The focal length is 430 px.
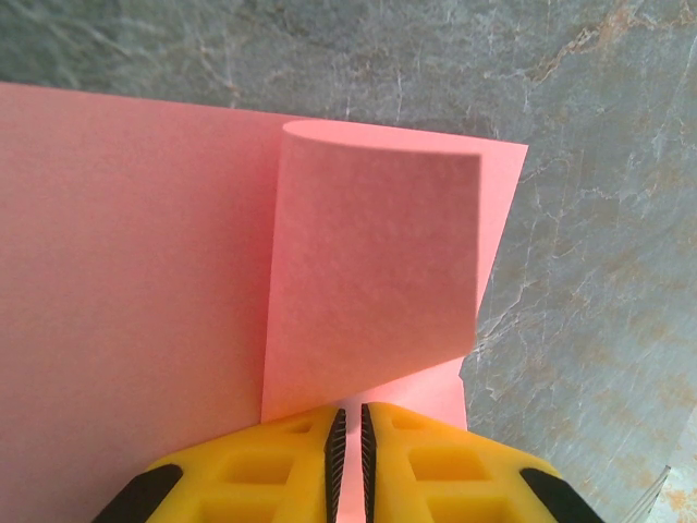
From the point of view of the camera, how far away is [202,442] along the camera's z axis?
2.84 inches

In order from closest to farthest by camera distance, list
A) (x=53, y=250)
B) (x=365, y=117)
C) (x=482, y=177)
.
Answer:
(x=53, y=250), (x=365, y=117), (x=482, y=177)

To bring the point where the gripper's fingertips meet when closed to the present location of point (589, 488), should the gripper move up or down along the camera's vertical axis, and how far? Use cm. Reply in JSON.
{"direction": "down", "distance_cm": 12.3}

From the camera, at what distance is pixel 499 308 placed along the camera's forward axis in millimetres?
122

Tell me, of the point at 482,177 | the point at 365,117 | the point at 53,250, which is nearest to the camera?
the point at 53,250

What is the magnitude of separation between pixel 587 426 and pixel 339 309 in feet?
0.710

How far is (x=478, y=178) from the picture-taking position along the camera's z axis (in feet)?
0.310

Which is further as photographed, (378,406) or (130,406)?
(378,406)

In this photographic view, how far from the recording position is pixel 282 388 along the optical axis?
8.0 centimetres

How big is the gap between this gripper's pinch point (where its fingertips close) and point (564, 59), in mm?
97

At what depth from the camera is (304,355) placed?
0.263 feet

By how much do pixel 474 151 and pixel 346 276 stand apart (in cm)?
3.9

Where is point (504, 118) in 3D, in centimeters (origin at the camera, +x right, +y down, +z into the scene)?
(3.5, -3.2, 9.4)

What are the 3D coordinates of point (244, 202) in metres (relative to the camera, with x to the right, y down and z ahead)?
(-0.014, -0.009, 0.062)

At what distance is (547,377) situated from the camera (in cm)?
16.6

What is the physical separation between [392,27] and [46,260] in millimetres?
59

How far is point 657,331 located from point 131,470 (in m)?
0.294

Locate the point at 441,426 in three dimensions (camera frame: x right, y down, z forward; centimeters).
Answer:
(1.8, 2.9, 7.7)

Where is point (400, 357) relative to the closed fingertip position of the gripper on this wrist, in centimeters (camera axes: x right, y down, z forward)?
(1.2, -1.3, 0.4)

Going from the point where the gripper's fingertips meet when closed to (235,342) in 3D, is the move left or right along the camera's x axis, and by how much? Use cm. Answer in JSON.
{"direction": "left", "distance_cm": 1.9}

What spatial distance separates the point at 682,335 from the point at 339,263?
1.141 feet

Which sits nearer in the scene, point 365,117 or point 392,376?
point 365,117

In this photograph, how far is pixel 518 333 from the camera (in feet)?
0.446

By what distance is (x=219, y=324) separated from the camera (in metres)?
0.067

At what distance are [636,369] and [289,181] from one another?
11.05 inches

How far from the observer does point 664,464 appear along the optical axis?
0.537 meters
